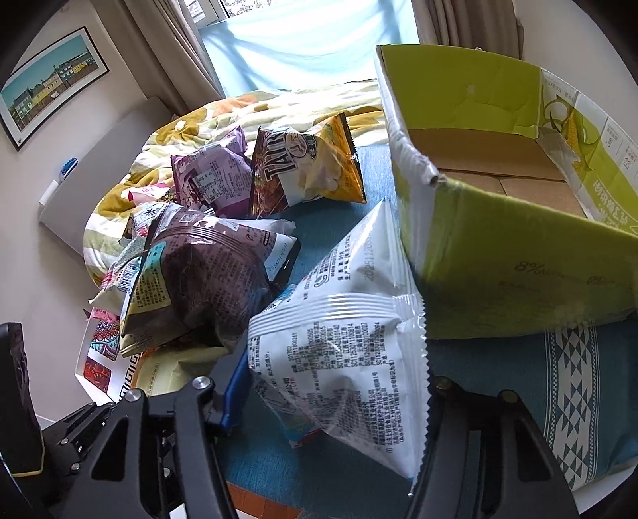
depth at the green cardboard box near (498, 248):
0.05 metres.
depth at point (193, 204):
0.24 metres.
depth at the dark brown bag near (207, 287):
0.12 metres.
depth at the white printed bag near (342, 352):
0.07 metres.
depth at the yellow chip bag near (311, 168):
0.20 metres.
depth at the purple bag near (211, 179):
0.24 metres.
